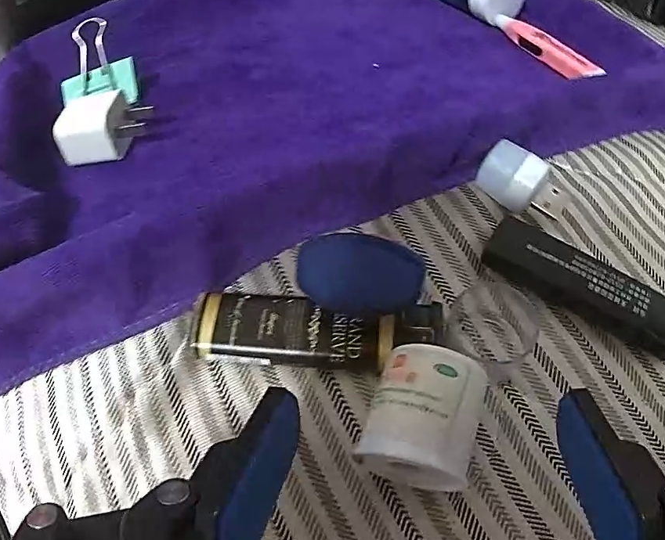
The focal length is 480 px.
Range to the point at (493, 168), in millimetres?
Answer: 166 millimetres.
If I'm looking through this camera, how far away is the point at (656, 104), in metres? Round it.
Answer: 0.19 metres.
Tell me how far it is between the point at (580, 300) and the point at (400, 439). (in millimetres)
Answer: 81 millimetres.
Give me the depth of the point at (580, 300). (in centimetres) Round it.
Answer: 14 centimetres.
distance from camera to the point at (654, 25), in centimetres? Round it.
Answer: 29 centimetres.
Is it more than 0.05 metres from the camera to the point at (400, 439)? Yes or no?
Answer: Yes.
